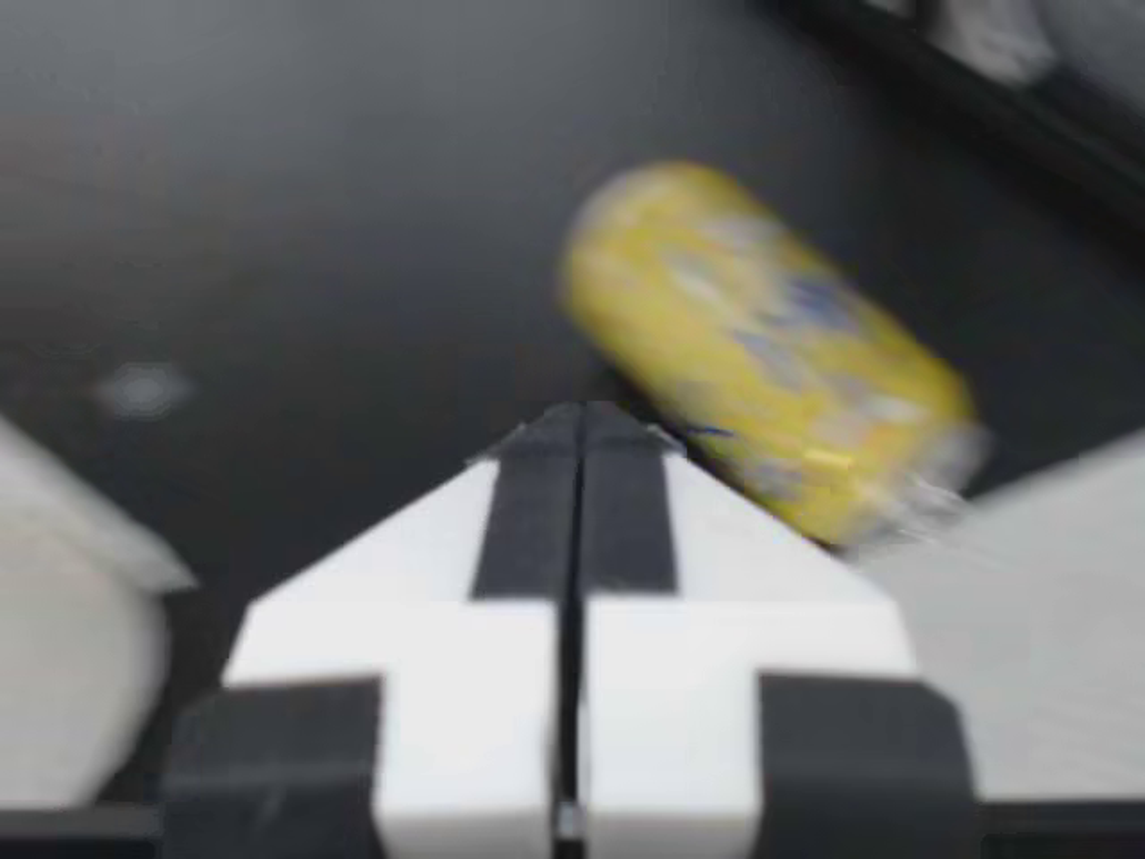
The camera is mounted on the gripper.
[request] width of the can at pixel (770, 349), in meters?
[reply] ~0.067 m
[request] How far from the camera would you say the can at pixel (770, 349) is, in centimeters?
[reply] ~31.4 cm
